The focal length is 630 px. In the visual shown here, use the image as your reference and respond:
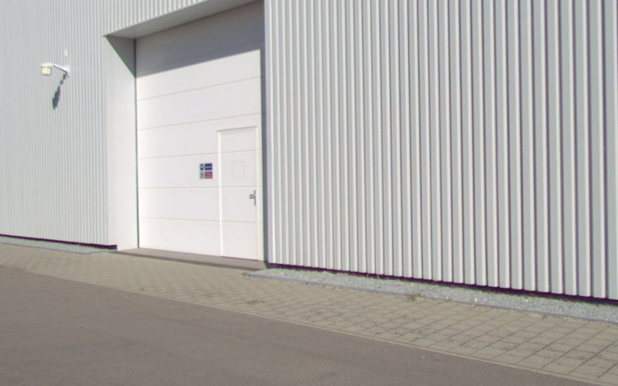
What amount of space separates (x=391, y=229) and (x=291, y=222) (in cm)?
182

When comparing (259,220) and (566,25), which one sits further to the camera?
(259,220)

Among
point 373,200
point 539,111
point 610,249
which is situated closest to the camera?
point 610,249

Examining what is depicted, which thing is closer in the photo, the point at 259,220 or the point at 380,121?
the point at 380,121

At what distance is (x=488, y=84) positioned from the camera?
6.92m

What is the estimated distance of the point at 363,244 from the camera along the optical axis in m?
8.26

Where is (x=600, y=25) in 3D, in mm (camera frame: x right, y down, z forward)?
(2888, -1609, 6007)

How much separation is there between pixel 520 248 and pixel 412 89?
232 cm

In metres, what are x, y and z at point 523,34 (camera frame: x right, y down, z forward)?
(2.34, -1.67, 6.66)

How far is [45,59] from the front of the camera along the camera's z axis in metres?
15.2

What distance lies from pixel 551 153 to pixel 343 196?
3.00 meters

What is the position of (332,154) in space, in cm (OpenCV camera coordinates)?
(33, -51, 866)

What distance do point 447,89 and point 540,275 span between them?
2.33 meters

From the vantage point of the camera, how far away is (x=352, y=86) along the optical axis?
8.35m

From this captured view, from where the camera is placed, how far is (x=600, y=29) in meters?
6.00

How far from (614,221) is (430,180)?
2184 millimetres

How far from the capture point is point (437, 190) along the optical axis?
7.45 meters

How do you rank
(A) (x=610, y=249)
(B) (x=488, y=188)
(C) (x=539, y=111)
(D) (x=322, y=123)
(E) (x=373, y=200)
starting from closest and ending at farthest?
(A) (x=610, y=249) < (C) (x=539, y=111) < (B) (x=488, y=188) < (E) (x=373, y=200) < (D) (x=322, y=123)

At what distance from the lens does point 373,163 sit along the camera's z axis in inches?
320

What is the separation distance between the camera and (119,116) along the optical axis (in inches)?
525

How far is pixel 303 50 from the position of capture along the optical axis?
8998mm

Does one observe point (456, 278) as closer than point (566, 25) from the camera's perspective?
No

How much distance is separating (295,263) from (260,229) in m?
1.71
